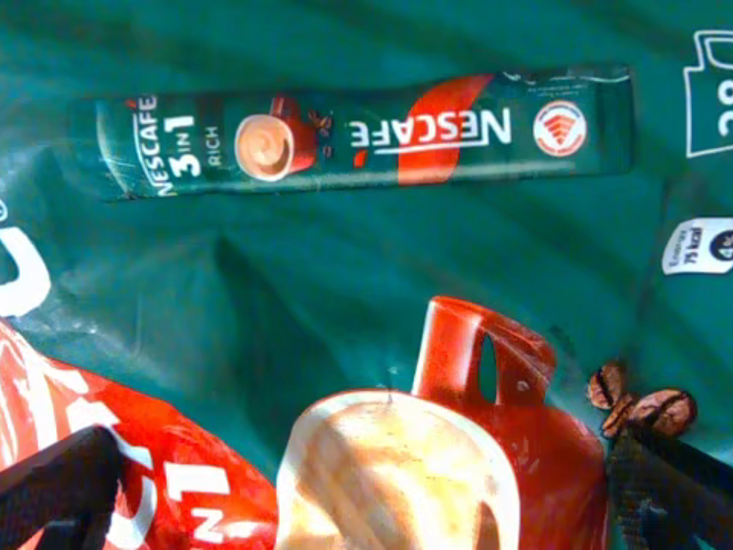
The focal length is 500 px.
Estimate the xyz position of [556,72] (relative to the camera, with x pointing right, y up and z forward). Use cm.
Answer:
(2.8, 3.0, 7.2)

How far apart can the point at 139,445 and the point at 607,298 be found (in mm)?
82

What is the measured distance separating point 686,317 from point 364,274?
5.3 centimetres

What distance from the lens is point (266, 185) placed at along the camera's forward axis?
7.7 centimetres

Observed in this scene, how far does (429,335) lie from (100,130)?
61 millimetres

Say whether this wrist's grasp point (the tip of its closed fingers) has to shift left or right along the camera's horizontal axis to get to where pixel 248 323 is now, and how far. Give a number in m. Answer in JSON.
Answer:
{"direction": "left", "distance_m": 0.020}

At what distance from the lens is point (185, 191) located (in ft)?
0.257

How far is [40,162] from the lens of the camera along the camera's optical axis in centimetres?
8.0

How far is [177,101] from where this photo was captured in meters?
0.076

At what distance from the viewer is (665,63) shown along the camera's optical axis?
72 mm

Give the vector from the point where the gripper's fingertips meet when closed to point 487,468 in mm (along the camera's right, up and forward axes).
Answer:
(20, 2, -13)

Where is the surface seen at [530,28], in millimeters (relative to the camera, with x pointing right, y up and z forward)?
(24, 37, 73)

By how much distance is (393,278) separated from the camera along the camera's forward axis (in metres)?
0.079

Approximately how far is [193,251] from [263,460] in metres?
0.037

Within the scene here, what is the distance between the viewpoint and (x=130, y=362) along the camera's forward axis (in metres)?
0.081

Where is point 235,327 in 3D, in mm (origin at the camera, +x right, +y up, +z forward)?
(-21, -9, 80)

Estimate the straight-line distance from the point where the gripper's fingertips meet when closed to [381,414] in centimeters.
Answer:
1.6

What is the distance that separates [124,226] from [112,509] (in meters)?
0.052

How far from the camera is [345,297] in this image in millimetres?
80

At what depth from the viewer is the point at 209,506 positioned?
8.6 centimetres
